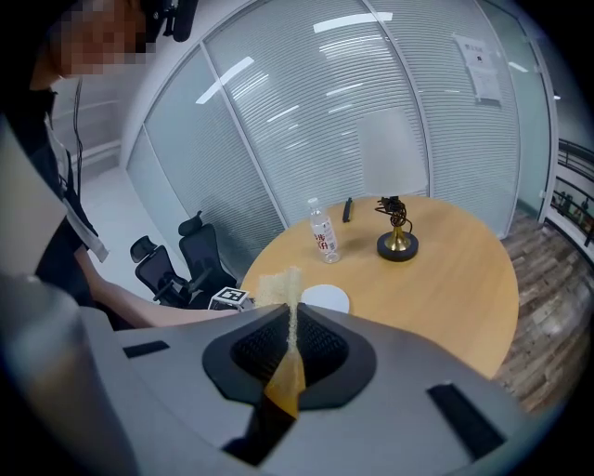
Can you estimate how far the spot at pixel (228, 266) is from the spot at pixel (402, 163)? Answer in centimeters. approximately 189.9 cm
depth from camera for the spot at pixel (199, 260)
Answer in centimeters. approximately 117.9 cm
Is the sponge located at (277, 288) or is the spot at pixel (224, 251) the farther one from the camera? the spot at pixel (224, 251)
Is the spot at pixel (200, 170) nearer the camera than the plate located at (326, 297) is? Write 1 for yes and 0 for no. 0
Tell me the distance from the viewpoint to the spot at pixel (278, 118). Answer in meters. approximately 0.708 m
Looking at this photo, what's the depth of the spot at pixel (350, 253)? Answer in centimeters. approximately 47.8 cm
